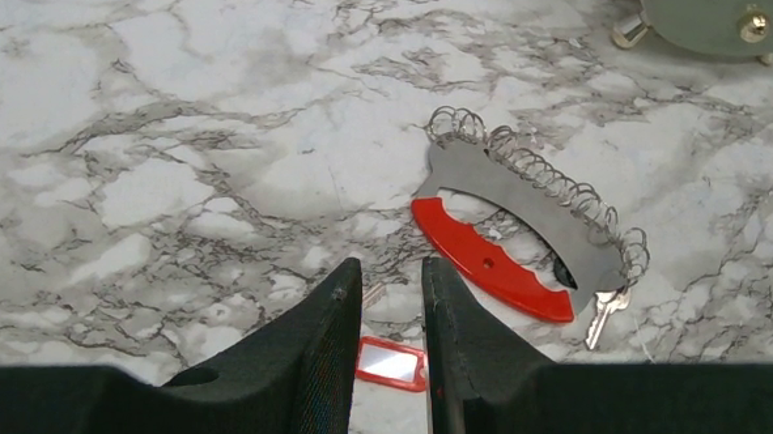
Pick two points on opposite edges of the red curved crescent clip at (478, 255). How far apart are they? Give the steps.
True span ≈ 11.5 cm
Opposite edges: (411, 206), (567, 322)
Apparent span = sqrt((567 - 411)^2 + (322 - 206)^2) = 194 px
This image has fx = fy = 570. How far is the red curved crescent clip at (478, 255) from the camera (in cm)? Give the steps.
Depth = focal length * true span / apparent span = 570 * 11.5 / 194 = 33.8 cm
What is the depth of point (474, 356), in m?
0.082
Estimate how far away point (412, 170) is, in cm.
36.4
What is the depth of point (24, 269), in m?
0.279
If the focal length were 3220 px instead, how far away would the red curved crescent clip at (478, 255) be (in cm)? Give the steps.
Depth = focal length * true span / apparent span = 3220 * 11.5 / 194 = 190.9 cm
